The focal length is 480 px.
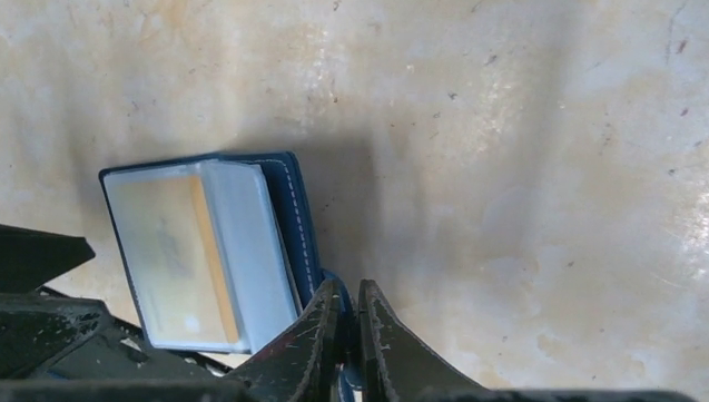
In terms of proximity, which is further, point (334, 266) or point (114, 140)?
point (114, 140)

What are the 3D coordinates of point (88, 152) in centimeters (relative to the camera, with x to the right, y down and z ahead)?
(-14.3, -2.6, 26.2)

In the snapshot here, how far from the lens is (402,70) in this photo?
0.175m

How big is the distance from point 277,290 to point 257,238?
0.022 metres

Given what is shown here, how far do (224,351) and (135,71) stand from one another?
14.3 centimetres

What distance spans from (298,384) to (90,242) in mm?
257

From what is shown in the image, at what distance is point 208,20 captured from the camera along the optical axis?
207mm

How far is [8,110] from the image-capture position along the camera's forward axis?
0.284 meters

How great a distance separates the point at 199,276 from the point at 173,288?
0.84 inches

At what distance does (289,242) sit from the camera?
192 millimetres

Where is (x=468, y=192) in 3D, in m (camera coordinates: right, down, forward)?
(0.042, -0.003, 0.176)

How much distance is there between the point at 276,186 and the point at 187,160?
0.061 metres

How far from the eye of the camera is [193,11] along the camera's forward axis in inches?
8.25

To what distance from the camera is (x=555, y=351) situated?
0.576ft

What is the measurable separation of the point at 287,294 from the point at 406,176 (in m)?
0.067

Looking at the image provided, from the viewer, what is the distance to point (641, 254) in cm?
15.5

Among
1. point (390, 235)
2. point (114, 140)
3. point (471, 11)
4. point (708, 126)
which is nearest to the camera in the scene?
point (708, 126)

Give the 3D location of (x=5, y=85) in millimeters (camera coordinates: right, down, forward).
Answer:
(-200, -66, 280)

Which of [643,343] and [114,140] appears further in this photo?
[114,140]

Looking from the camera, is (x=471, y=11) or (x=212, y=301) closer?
(x=471, y=11)

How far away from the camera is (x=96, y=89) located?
24.7 centimetres

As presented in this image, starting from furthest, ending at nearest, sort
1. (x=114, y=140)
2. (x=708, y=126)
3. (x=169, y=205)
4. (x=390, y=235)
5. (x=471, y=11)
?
(x=114, y=140), (x=169, y=205), (x=390, y=235), (x=471, y=11), (x=708, y=126)

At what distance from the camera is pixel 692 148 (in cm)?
14.2
